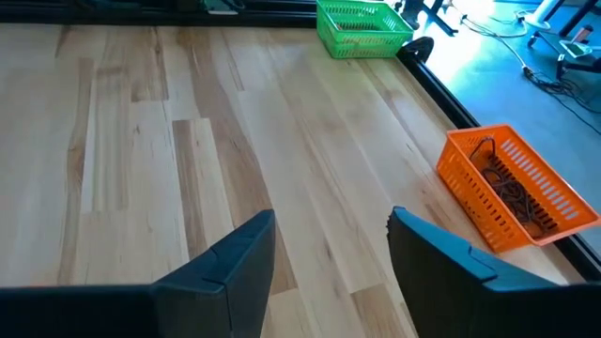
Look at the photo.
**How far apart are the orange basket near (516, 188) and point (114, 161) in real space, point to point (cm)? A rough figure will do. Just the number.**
48

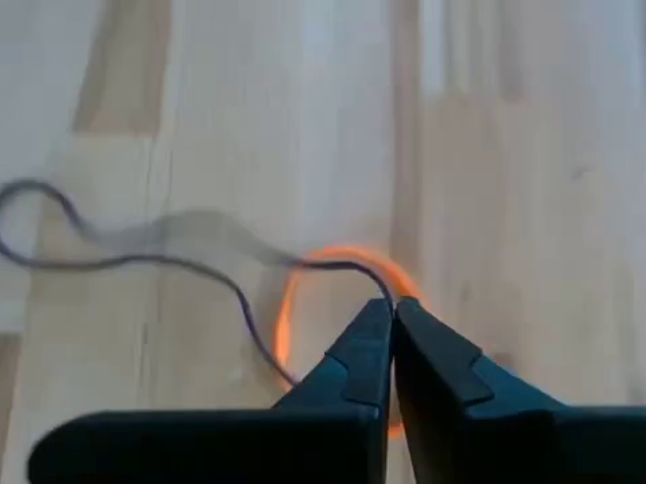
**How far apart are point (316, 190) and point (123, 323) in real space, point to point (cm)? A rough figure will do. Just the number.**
8

